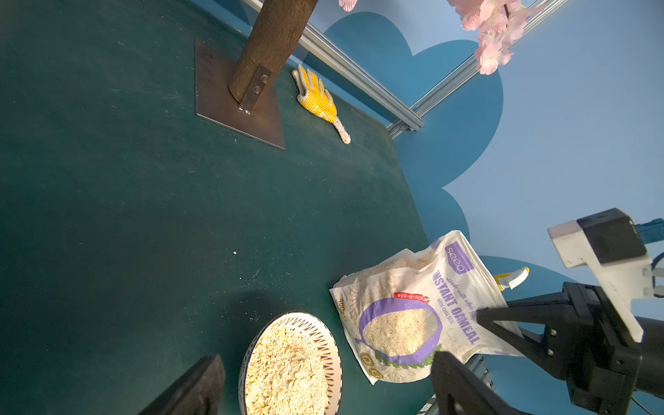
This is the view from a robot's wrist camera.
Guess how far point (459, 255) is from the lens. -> Around 246 mm
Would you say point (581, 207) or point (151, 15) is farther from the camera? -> Point (581, 207)
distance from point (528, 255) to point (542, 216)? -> Around 96 mm
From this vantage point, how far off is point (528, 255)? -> Around 584 mm
